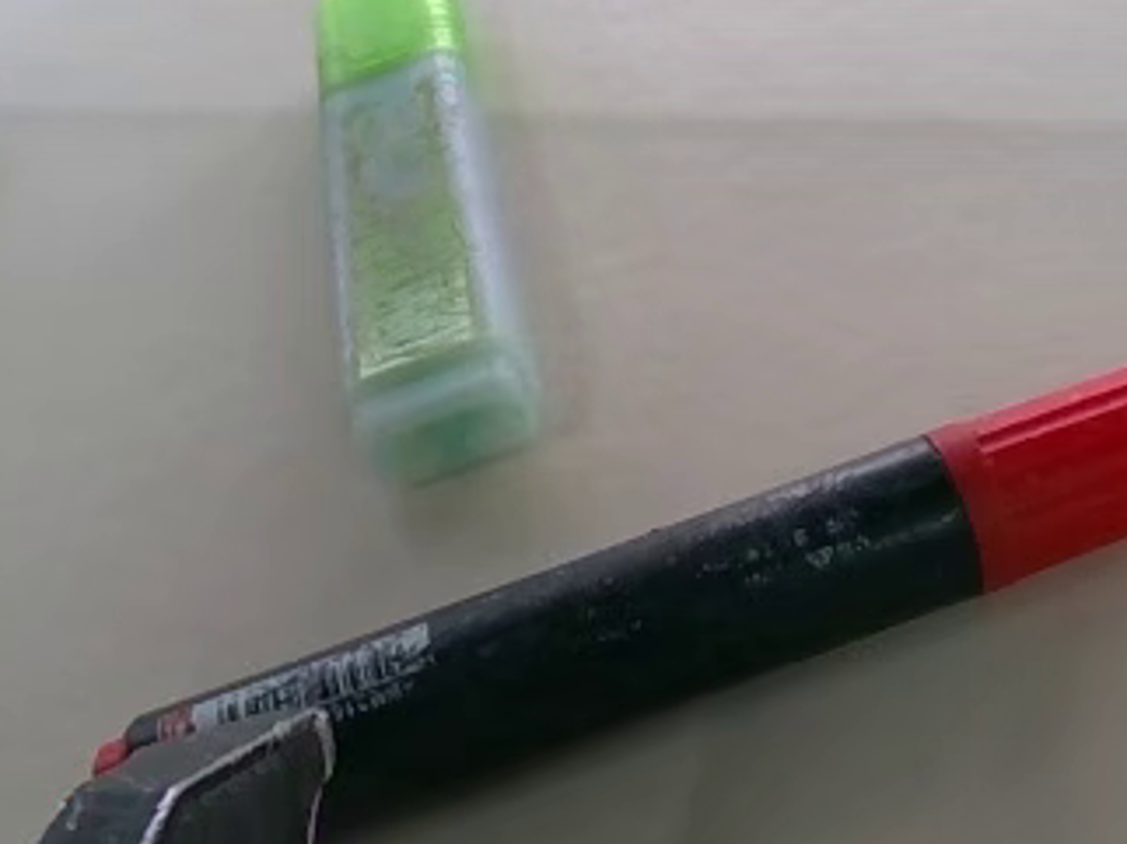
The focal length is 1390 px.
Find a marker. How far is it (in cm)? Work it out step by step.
Pixel: (950, 516)
Opposite edges: (652, 534), (708, 689)
Size in the image = √((708 - 652)² + (689 - 534)²) = 165 px
Actual size ≈ 1.7 cm
Depth = focal length × actual size / size in the image = 1390 × 1.7 / 165 = 14.3 cm
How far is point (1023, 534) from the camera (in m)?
0.14
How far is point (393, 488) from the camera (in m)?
0.17
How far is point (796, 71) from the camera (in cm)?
20.7
